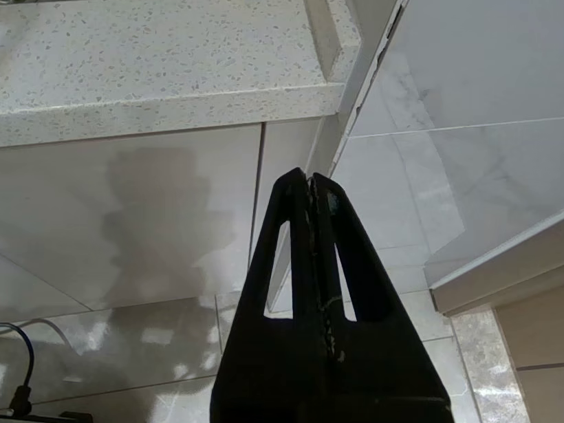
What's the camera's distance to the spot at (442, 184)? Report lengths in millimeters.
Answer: 478 mm or so.
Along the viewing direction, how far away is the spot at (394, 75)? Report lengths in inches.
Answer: The camera is 10.9 in from the spot at (394, 75).
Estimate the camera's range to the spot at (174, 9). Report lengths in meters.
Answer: Roughly 0.325 m from the viewpoint.
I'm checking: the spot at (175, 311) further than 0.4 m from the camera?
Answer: yes
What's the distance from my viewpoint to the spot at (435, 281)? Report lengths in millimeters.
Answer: Estimated at 1002 mm.
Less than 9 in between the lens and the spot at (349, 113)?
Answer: no
